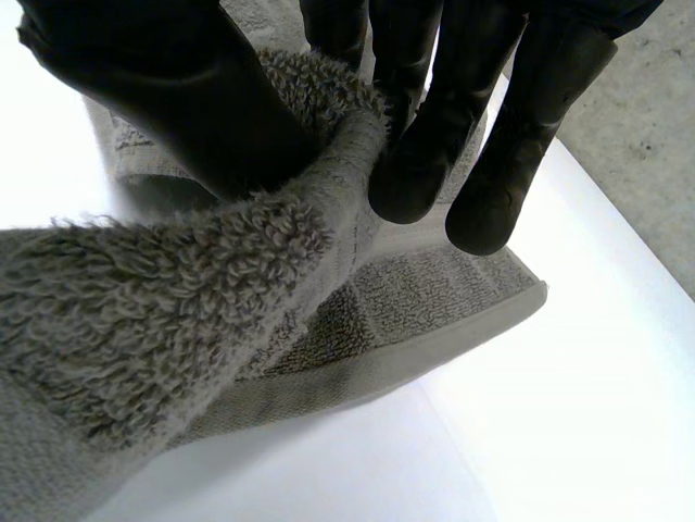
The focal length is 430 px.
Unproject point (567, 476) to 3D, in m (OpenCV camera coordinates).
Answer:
(0.146, 0.143, 0.276)

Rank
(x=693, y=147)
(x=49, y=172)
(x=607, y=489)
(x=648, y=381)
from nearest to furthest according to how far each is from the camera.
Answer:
1. (x=49, y=172)
2. (x=607, y=489)
3. (x=648, y=381)
4. (x=693, y=147)

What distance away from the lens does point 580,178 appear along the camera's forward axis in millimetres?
603

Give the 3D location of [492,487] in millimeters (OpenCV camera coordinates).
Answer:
(86, 133, 245)

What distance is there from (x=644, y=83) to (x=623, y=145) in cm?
8.1

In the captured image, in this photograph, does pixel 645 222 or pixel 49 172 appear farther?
pixel 645 222

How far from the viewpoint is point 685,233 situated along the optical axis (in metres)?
0.563

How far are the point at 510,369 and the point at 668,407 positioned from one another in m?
0.194

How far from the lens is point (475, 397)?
10.94 inches

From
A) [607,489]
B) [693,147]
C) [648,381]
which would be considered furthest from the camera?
[693,147]

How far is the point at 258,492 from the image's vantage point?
0.187 m

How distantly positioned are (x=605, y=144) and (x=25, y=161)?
678mm

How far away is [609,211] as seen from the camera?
0.590m

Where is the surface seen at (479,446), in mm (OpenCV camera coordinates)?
(82, 114, 257)

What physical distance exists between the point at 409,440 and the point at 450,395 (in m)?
0.046

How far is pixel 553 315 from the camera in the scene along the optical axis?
0.372 meters

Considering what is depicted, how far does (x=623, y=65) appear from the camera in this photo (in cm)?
57.9

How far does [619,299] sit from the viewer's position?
45.3 centimetres

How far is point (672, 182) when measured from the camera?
1.850 feet

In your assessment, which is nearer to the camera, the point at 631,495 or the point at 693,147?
the point at 631,495

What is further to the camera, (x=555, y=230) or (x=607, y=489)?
(x=555, y=230)

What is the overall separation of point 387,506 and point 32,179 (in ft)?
0.792

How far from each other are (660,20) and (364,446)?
649mm
